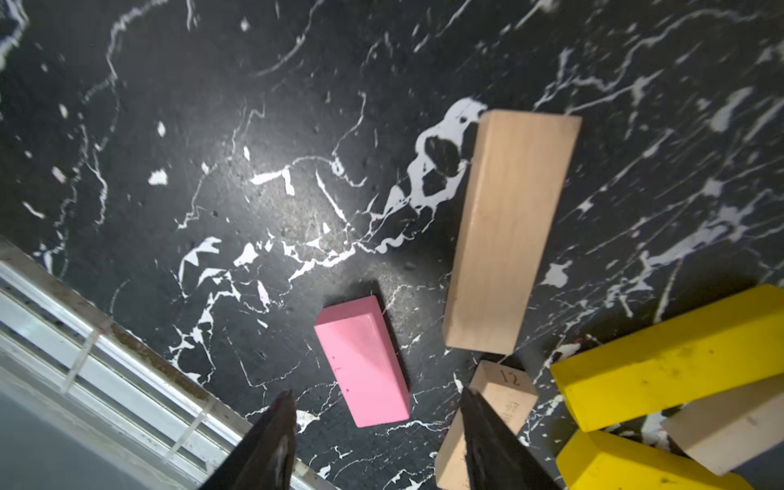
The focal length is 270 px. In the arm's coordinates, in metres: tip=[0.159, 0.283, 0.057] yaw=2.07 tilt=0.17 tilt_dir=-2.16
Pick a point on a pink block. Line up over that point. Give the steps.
Pink block: at (362, 361)
Spot straight below the gripper: (388, 343)
Gap right in the picture ~ -0.012 m
Gap up in the picture ~ -0.009 m
Picture right, in the arm's axes = (cos(yaw), sin(yaw)) = (cos(2.07), sin(2.07)) = (-0.479, 0.878)
Picture up, in the arm's axes = (-sin(yaw), cos(yaw)) = (-0.878, -0.479)
Move = gap right * picture right + gap up * picture up = -0.012 * (-0.479, 0.878) + (-0.009) * (-0.878, -0.479) = (0.014, -0.006) m
Goal = tip + move = (0.159, 0.283) + (0.014, -0.006) = (0.173, 0.277) m
Distance to move = sqrt(0.014**2 + (-0.006)**2) = 0.015 m
Lined up to begin with (within 0.02 m)? 0.015 < 0.02, so yes
